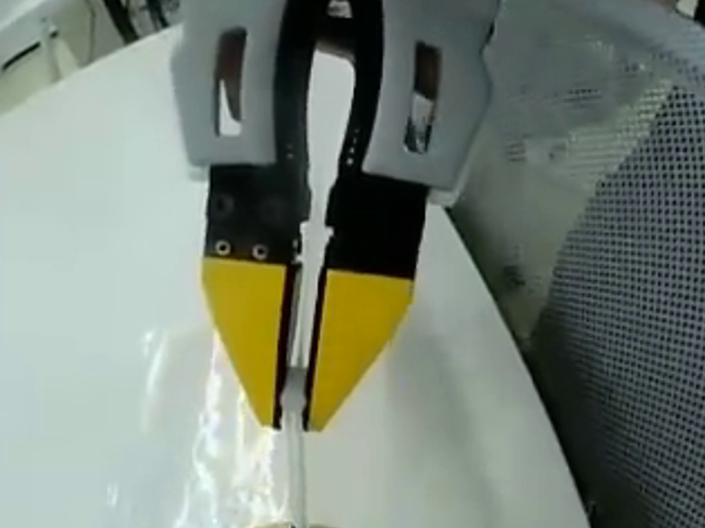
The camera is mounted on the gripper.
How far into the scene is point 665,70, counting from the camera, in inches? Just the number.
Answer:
6.8
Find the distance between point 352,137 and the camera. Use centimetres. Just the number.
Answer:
12.1
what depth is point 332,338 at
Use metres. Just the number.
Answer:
0.124
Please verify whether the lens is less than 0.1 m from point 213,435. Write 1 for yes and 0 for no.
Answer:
0
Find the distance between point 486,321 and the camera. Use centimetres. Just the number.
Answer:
25.4
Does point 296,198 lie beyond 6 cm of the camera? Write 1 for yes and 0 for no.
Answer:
1
